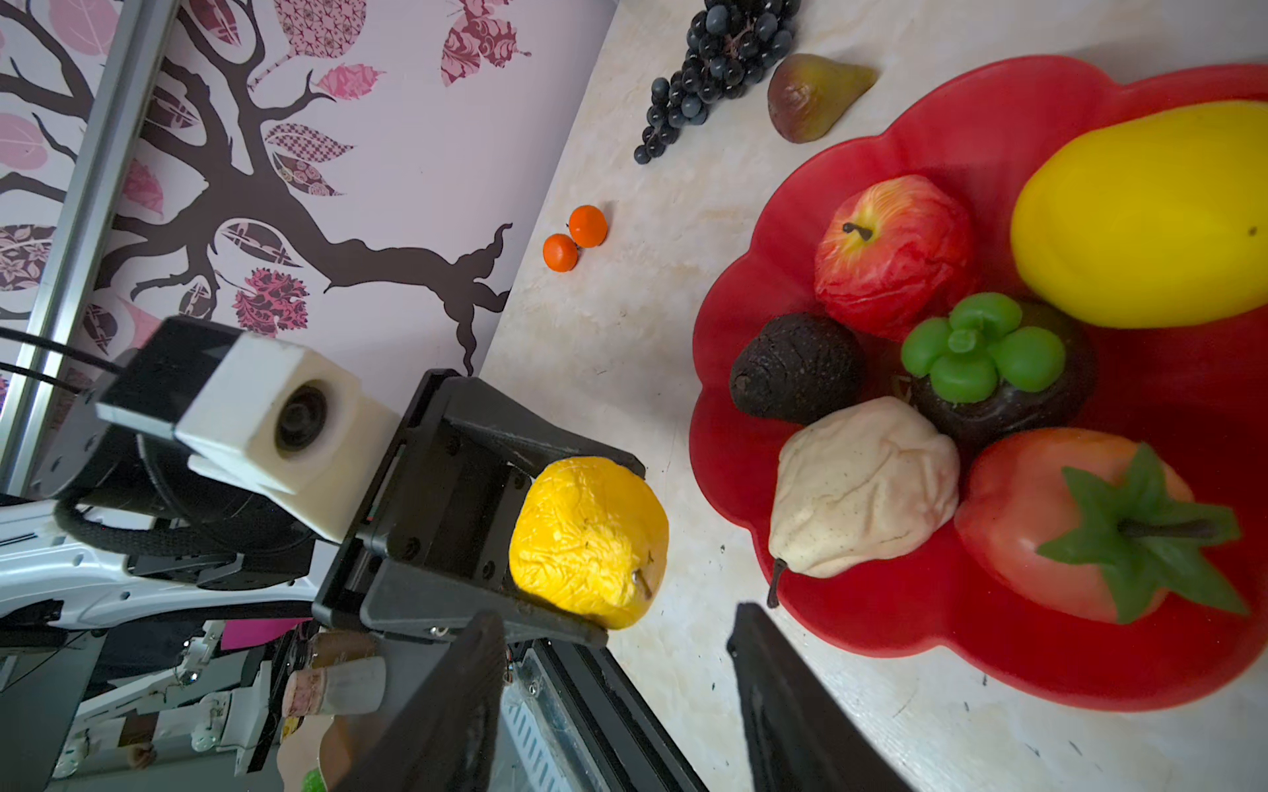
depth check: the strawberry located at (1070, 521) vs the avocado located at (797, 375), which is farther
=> avocado
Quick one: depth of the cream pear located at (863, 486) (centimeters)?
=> 18.6
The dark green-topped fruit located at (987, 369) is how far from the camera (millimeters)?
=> 170
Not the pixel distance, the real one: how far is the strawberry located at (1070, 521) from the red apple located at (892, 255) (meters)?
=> 0.113
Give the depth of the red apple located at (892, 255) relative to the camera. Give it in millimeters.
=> 199
